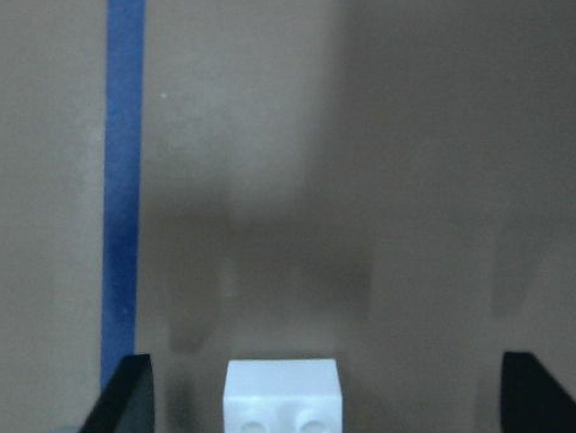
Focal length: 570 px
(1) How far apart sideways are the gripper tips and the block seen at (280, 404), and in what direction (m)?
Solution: left 0.014 m
